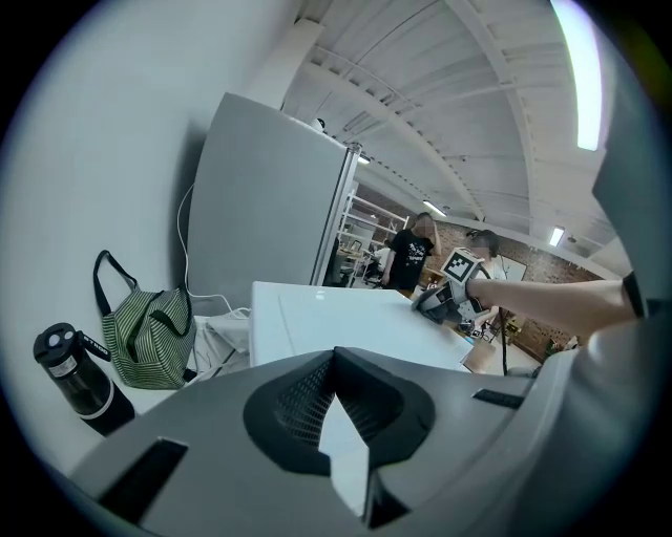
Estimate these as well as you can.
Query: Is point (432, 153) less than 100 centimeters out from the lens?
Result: No.
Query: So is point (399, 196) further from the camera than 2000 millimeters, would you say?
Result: Yes.
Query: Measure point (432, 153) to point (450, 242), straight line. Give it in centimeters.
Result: 255.6 centimeters.
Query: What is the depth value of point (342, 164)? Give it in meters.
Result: 0.618 meters.
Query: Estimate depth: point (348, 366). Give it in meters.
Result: 0.084 meters.
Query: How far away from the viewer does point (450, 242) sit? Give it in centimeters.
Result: 375.4 centimeters.
